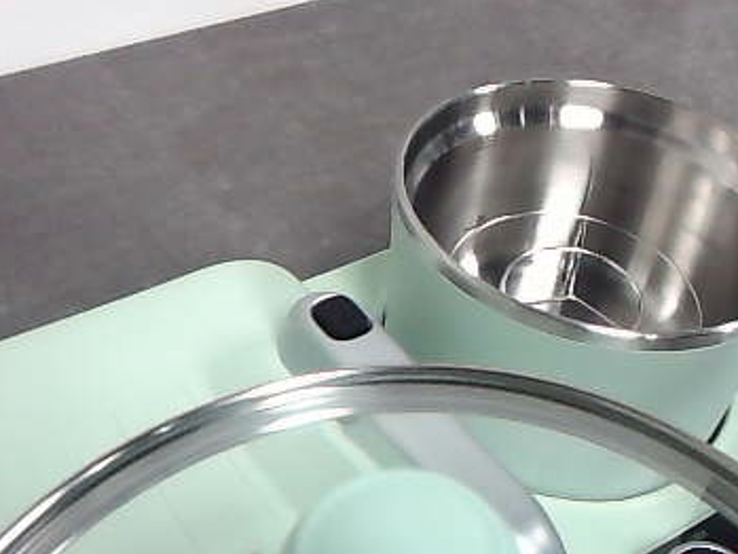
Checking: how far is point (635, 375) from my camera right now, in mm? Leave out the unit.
321

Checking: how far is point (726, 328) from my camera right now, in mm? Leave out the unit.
314

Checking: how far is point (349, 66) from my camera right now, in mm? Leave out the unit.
689

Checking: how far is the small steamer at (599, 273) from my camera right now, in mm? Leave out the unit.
426

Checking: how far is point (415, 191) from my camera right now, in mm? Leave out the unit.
383

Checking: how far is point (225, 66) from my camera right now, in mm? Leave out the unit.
678

